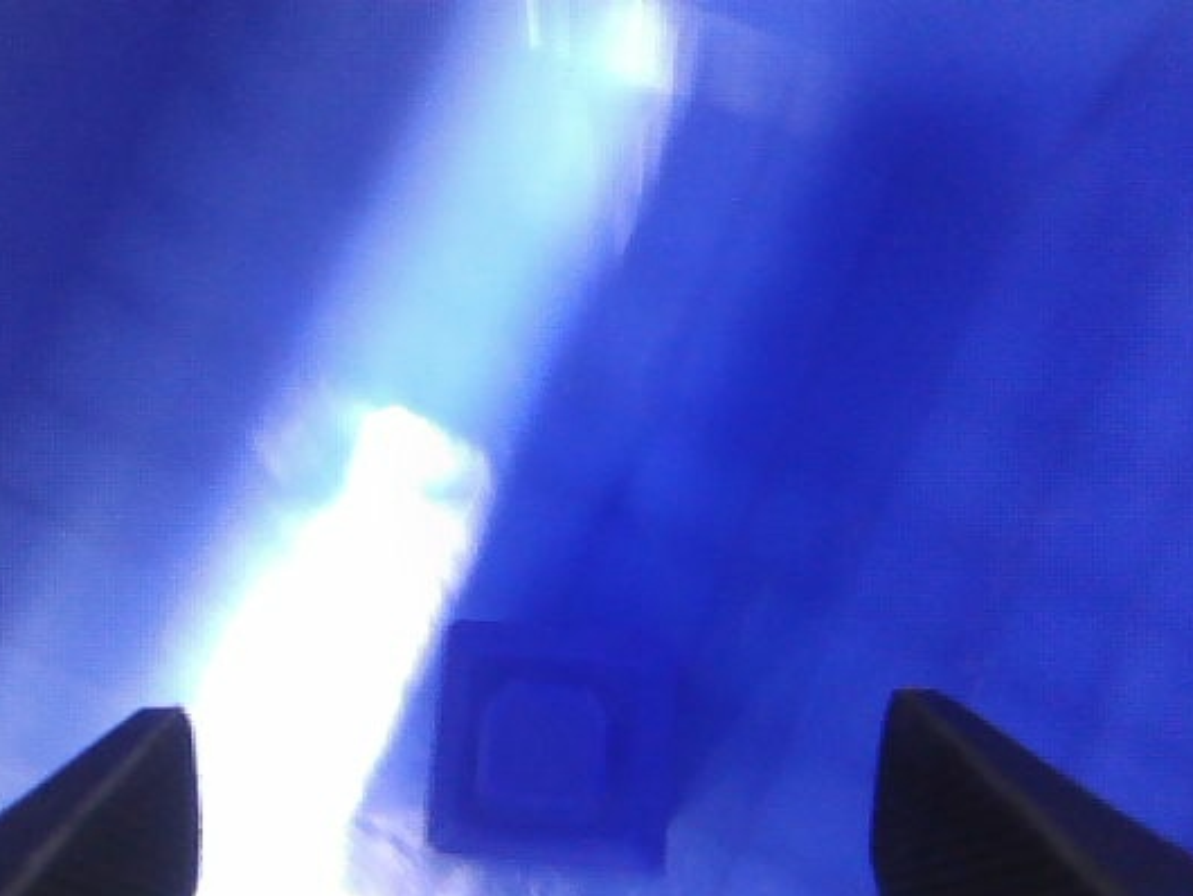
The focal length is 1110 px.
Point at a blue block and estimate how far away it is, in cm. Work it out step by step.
Pixel: (557, 719)
Edges: (438, 733), (670, 758)
Size in pixels = √((670 − 438)² + (758 − 733)²) = 233 px
Actual size ≈ 4.1 cm
Depth = focal length × actual size / size in pixels = 1110 × 4.1 / 233 = 19.5 cm
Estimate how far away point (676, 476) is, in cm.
29.4
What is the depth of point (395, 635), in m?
0.311
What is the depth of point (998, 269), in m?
0.308
